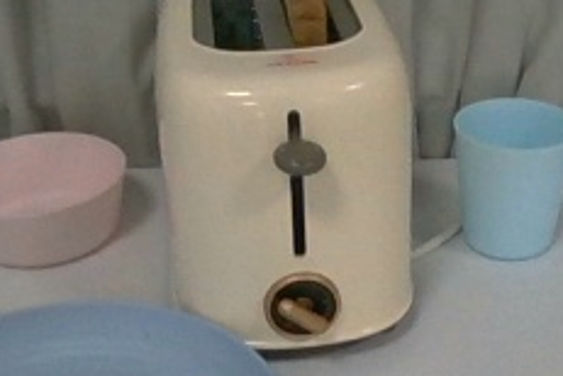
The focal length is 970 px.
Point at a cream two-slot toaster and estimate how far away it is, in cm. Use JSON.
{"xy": [286, 140], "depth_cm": 46.2}
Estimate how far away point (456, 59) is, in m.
0.677
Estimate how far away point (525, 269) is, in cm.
60.4
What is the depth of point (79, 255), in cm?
62.1
